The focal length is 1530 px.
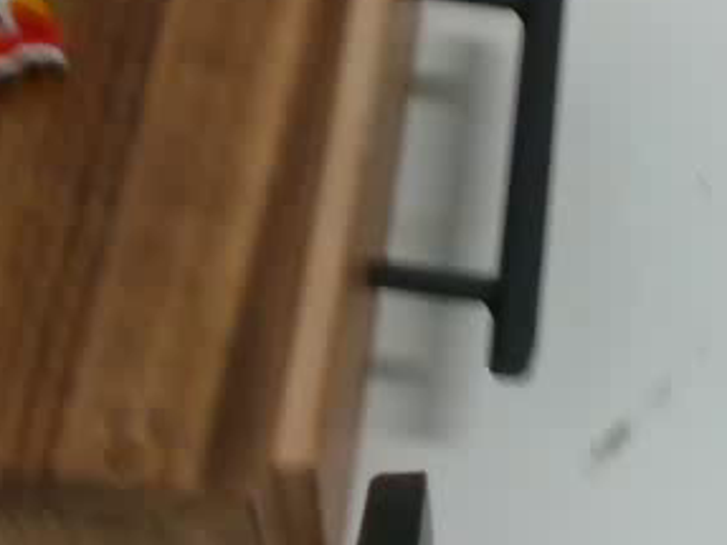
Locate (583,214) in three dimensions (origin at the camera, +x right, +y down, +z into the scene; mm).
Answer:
(79, -21, 546)

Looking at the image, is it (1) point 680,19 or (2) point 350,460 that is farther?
(1) point 680,19

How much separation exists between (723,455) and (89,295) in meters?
0.220

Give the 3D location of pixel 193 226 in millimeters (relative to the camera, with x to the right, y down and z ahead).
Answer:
(-42, -11, 389)

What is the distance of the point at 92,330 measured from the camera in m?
0.374

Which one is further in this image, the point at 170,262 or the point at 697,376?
the point at 697,376

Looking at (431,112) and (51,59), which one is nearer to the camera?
(51,59)

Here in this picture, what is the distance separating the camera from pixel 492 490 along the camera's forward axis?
0.484 m

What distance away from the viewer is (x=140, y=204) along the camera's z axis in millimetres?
393

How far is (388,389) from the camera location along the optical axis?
0.506 metres

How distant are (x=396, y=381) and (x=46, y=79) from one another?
0.157m

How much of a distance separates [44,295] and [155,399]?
0.134 feet

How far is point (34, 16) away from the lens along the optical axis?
1.347 ft

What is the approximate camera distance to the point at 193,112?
410 millimetres

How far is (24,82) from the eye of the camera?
0.416 metres

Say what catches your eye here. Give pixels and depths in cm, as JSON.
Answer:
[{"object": "handle", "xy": [530, 153], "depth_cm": 49.5}, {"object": "box", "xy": [54, 201], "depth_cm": 39.5}]

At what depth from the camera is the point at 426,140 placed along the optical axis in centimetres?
56.6

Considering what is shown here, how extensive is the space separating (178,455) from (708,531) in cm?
19.7
